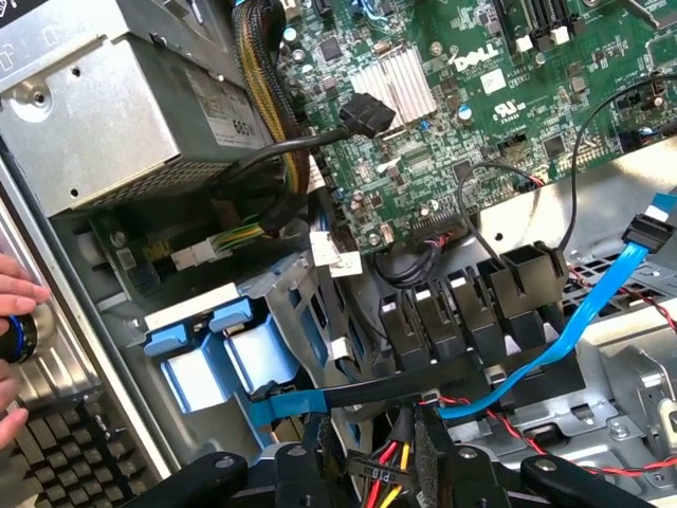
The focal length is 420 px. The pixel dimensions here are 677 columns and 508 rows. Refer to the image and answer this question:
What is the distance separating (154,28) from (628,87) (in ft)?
0.839

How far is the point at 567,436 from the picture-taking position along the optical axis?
0.209 metres

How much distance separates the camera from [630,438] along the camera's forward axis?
7.57 inches

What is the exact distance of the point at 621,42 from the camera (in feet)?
0.829

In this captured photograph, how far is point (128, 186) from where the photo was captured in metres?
0.164

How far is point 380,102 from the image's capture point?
221 millimetres

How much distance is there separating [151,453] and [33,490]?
30.4cm

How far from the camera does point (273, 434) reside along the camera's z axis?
0.191m

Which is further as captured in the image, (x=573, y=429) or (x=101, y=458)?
(x=101, y=458)

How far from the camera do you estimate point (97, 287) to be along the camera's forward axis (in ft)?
0.579

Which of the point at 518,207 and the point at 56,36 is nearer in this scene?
the point at 56,36

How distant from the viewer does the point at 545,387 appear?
21.7cm

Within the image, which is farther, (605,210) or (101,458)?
(101,458)

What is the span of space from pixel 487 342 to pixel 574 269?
0.379ft

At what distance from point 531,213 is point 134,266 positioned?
0.256 metres

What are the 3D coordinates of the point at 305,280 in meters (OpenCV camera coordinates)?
(-0.018, 0.012, 0.226)

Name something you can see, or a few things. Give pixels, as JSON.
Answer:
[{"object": "flat blue data cable", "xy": [592, 307]}]

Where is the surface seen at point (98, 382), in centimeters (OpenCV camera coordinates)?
(-21.7, 11.3, 37.5)
